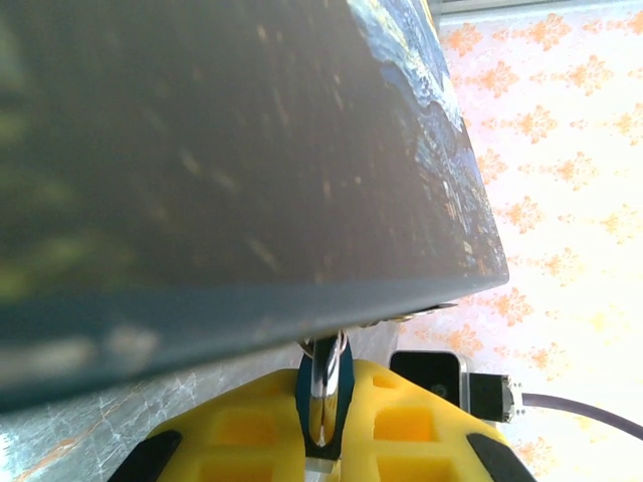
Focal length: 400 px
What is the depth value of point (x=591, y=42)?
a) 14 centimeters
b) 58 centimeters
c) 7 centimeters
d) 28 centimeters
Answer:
b)
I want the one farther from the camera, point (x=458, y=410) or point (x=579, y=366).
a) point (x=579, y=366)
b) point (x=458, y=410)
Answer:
a)
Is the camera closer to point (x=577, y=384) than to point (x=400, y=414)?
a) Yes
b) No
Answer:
b)
